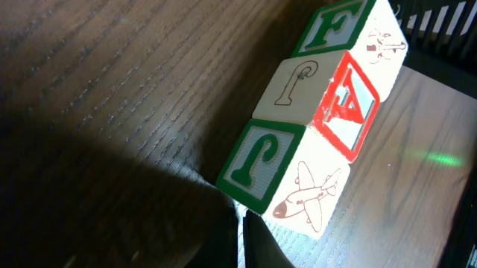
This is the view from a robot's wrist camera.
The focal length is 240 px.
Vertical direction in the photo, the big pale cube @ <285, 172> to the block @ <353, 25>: up.
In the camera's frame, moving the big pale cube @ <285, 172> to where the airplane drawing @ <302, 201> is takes 0.006 m to the right, 0.010 m down and 0.006 m forward.
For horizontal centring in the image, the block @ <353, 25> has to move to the left.
